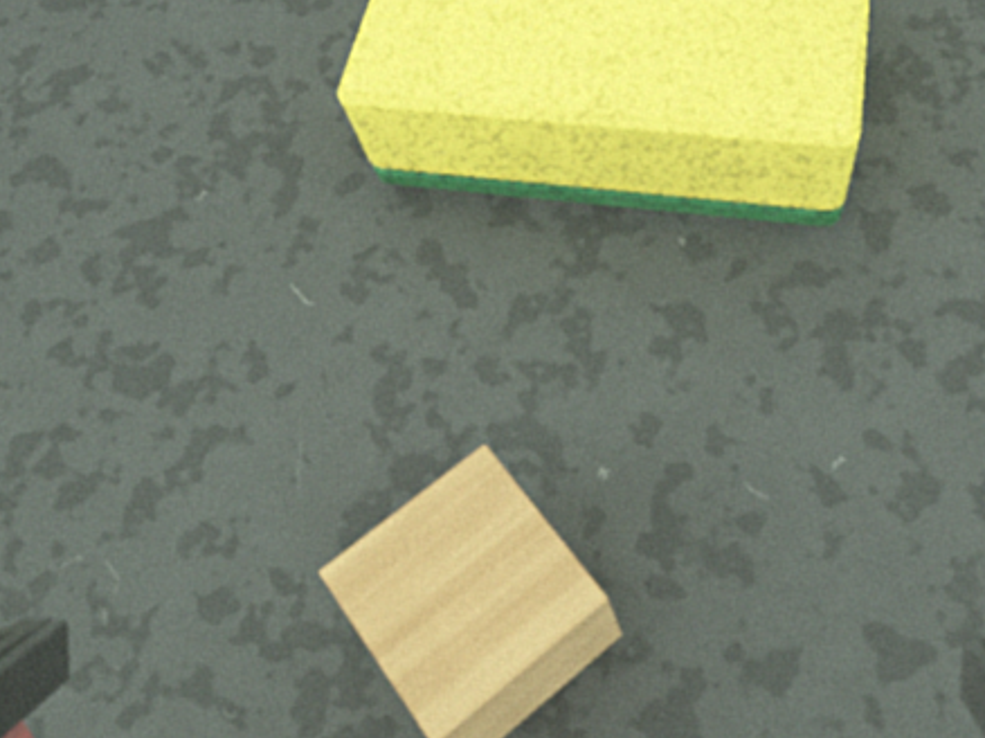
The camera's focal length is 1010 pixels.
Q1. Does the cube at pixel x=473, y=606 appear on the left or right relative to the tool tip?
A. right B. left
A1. B

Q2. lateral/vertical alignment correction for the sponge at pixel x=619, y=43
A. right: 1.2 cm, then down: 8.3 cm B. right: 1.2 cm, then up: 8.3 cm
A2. B

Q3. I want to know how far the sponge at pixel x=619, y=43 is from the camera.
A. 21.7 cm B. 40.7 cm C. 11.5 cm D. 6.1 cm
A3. A

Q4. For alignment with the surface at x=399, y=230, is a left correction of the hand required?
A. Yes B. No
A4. A

